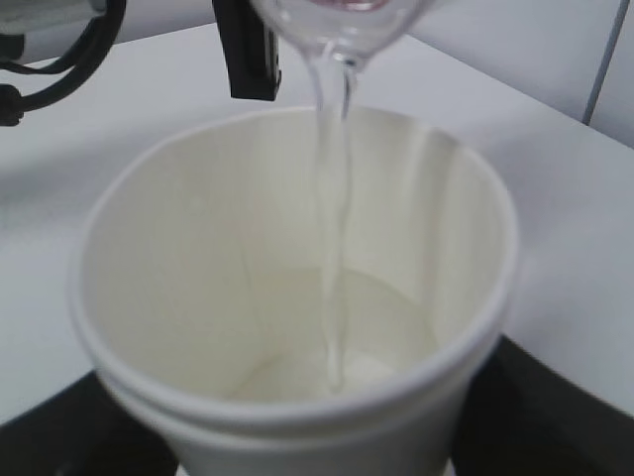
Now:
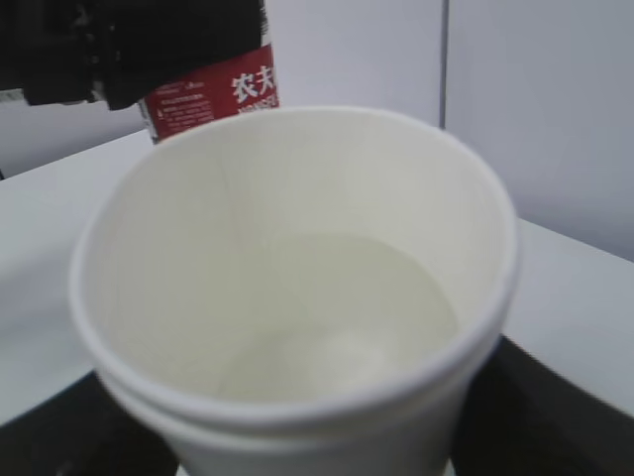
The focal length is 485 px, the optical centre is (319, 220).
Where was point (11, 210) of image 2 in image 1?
[117, 77]
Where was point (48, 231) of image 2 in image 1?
[153, 104]
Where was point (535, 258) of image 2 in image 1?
out of view
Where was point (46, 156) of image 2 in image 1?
[151, 27]
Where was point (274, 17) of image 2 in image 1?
out of view
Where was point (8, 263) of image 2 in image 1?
[115, 128]
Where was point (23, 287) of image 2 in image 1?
[129, 154]
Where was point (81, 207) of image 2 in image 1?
[186, 85]
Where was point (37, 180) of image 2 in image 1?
[142, 51]
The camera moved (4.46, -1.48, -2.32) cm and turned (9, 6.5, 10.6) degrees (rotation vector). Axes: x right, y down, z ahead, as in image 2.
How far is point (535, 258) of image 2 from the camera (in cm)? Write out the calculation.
In image 1: out of view, so can't triangulate
Estimated depth ≈ 34.4 cm
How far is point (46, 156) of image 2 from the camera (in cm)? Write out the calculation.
In image 1: (151, 27)
Lens distortion: small
With the camera's turn undone = (151, 27) rotated by (-9, -6.5, -10.6) degrees = (69, 142)
Shift in x = 69 - 46 = 23 px
Pixels from centre = 69 - 319 = -250 px
Depth = (focal length * move right - pixels from centre * move ahead) / shift = (485 * 4.46 - (-250) * (-2.32)) / 23 = (2163.1 - 580) / 23 = 1583.1 / 23 = 68.8 cm
